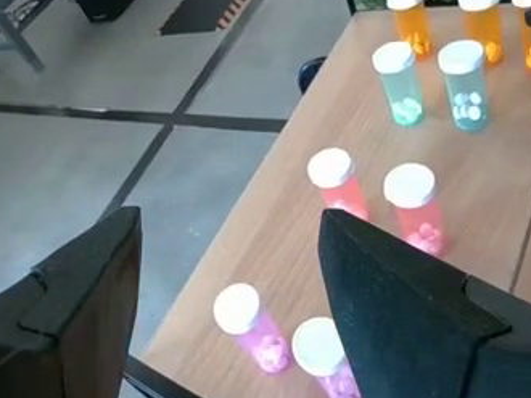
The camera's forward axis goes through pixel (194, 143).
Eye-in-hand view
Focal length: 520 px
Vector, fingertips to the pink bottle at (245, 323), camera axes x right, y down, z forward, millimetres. (17, 74, 160)
